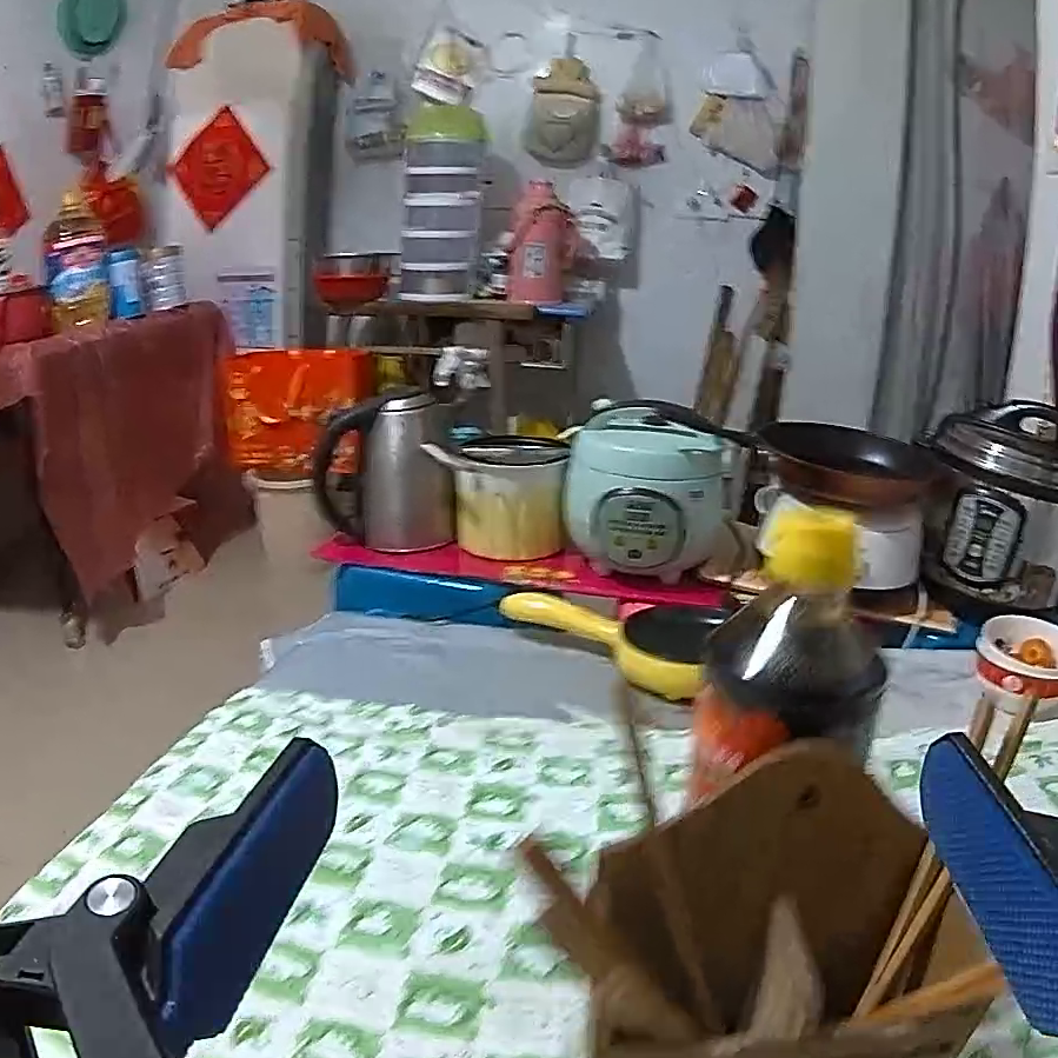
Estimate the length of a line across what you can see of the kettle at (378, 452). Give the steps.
Real span ≈ 21.8 cm
Opposite edges: (371, 398), (391, 551)
Apparent span = √((391 - 371)² + (551 - 398)²) = 154 px
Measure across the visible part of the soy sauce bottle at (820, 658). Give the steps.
Real span ≈ 6.9 cm
Opposite edges: (705, 652), (883, 662)
Apparent span = √((883 - 705)² + (662 - 652)²) = 178 px
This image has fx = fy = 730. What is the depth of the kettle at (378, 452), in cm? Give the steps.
Depth = focal length × real span / apparent span = 730 × 21.8 / 154 = 103.3 cm
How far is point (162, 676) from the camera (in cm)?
138.5
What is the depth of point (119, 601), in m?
1.63
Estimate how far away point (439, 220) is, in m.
1.92
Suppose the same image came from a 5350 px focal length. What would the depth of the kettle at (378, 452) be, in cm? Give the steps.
Depth = focal length × real span / apparent span = 5350 × 21.8 / 154 = 757.3 cm
